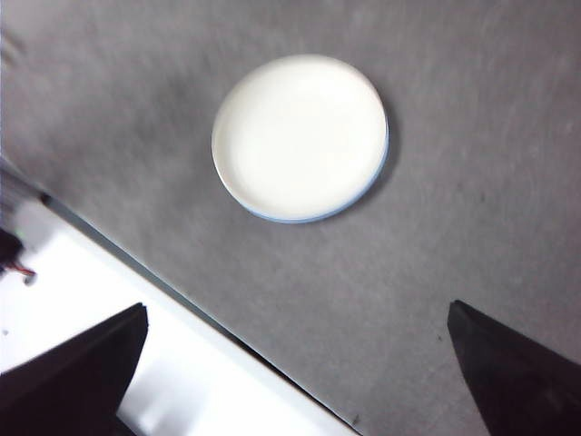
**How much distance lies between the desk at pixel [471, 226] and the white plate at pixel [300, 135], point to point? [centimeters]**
Roughly 22 cm.

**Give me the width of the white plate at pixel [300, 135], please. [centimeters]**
Something like 21 cm.

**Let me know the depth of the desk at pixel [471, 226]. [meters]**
Estimated at 0.41 m.

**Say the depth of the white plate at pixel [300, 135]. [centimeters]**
Maybe 49 cm.

